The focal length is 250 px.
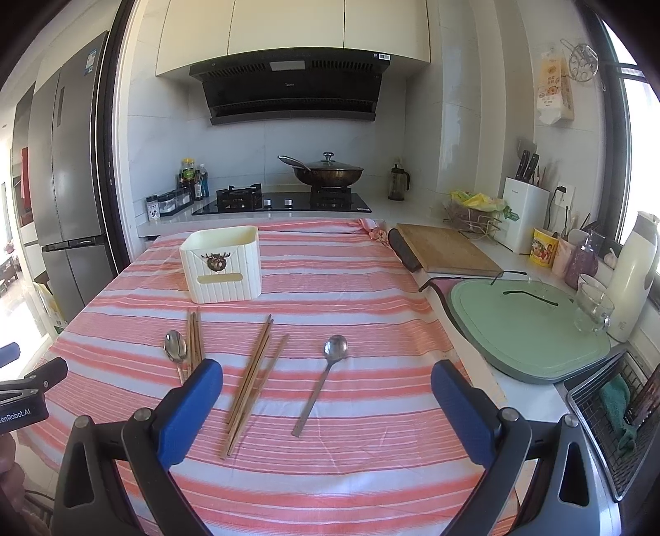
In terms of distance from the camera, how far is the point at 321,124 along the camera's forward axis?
3.880 ft

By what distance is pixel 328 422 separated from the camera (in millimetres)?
283

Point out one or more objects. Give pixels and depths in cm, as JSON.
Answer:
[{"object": "lone spoon", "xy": [324, 377], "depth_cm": 34.8}]

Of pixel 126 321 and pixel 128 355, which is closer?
pixel 128 355

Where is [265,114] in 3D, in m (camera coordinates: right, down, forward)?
(-0.308, -0.878, 1.058)

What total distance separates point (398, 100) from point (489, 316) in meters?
1.329

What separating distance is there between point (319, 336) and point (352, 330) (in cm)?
6.1

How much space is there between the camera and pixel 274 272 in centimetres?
62.1

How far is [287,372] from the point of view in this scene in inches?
13.95

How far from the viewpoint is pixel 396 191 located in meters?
1.257

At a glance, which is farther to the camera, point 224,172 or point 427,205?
point 224,172

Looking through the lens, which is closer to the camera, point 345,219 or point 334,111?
point 345,219

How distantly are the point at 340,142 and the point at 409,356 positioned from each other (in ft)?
4.064

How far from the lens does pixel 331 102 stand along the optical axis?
3.359 feet

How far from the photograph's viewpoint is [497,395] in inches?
9.57

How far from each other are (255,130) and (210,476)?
1.476 m

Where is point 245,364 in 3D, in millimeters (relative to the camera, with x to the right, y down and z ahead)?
(-124, 122, 362)

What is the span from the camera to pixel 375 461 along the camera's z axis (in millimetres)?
232
